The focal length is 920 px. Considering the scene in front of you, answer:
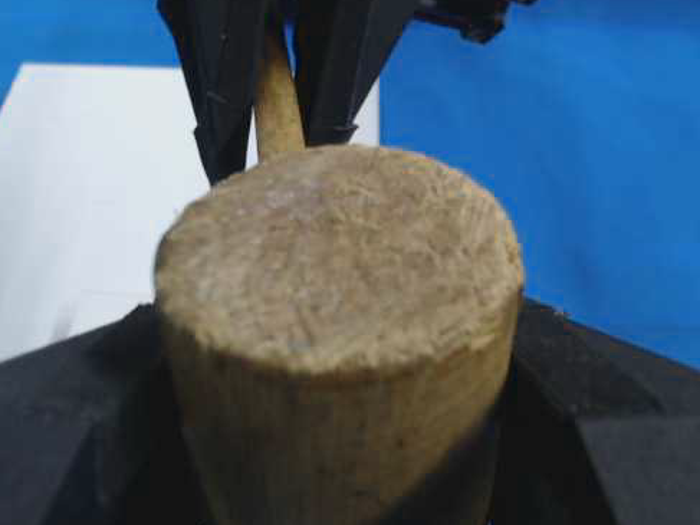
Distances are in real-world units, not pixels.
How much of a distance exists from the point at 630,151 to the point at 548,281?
12.6 centimetres

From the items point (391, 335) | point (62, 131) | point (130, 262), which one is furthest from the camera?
point (62, 131)

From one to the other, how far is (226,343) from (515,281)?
3.0cm

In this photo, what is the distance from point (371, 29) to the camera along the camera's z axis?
0.778ft

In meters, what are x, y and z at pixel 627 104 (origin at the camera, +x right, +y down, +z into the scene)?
(0.173, -0.099, 0.573)

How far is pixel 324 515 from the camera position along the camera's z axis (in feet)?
0.304

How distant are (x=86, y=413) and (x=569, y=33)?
1.927ft

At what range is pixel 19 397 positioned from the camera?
0.325 feet

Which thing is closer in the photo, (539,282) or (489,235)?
(489,235)

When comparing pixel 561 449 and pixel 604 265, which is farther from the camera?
pixel 604 265

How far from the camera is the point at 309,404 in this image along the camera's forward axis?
8.3 cm

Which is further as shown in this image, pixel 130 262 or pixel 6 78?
pixel 6 78

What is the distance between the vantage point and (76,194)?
49.0cm

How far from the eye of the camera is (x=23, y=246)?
0.461 m

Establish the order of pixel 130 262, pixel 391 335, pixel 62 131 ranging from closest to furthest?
pixel 391 335, pixel 130 262, pixel 62 131

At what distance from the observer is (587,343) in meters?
0.120

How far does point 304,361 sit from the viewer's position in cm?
8.2

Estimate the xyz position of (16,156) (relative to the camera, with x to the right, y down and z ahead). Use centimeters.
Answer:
(-18.7, -6.0, 51.2)

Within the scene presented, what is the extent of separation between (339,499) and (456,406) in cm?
1.5

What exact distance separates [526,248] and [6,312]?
10.24 inches

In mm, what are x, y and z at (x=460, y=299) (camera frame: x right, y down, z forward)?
(11, 4, 89)

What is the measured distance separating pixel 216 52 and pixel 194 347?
151 mm

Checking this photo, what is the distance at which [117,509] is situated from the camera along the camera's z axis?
10.6 cm
